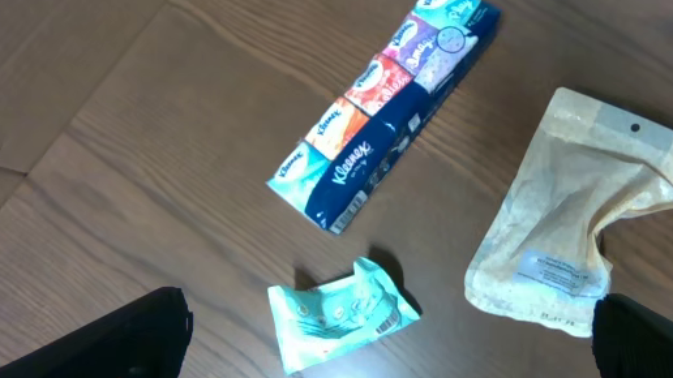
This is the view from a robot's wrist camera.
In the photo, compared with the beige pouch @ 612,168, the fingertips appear lower.
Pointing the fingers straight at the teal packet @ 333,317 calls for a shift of 51mm left and 218mm down.
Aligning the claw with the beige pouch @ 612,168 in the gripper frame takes 197mm right and 96mm down.
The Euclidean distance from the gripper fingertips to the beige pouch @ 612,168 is 342mm.
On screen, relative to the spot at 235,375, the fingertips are higher.
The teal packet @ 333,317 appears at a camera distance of 378mm.
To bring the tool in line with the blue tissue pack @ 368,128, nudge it left.
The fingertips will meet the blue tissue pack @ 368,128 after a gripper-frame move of 20mm left, 68mm down and 288mm forward.
